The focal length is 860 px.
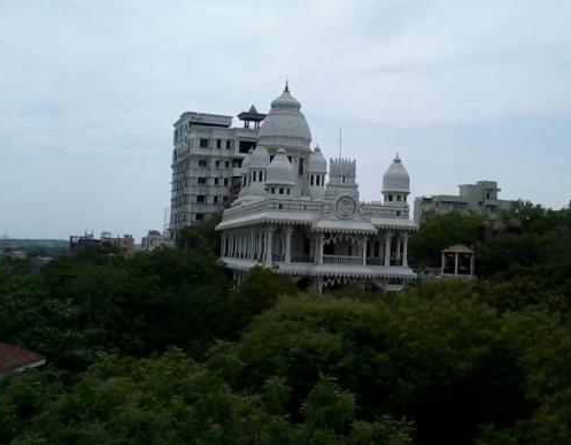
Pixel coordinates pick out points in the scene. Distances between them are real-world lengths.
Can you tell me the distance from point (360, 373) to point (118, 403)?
319 inches

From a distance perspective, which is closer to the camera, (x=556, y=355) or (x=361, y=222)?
(x=556, y=355)

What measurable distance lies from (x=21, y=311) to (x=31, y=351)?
127 inches

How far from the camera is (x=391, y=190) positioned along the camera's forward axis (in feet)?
149

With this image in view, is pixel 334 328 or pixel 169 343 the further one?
pixel 169 343

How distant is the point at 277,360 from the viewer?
21442mm

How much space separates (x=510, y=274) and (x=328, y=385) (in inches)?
850

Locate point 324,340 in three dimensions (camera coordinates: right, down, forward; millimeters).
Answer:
(1015, 3071, 22236)

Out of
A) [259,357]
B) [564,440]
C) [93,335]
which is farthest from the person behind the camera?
[93,335]

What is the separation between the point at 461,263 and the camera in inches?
1980

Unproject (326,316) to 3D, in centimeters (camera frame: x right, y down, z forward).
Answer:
(120, 272, 2474)

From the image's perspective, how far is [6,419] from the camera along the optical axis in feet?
49.8

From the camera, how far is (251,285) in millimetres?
33472

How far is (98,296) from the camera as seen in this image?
1197 inches

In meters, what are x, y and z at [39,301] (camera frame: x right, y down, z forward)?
(-8.43, 2.72, 29.98)

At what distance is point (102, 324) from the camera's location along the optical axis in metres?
28.8

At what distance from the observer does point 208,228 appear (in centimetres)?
6394

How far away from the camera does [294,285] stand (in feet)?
114

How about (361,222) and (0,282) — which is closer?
(0,282)

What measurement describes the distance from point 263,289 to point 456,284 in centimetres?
737

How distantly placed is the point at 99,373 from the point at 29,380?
5.63 feet

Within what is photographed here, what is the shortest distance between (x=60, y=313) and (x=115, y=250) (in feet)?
80.7

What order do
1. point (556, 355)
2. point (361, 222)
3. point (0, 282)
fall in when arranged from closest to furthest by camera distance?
1. point (556, 355)
2. point (0, 282)
3. point (361, 222)
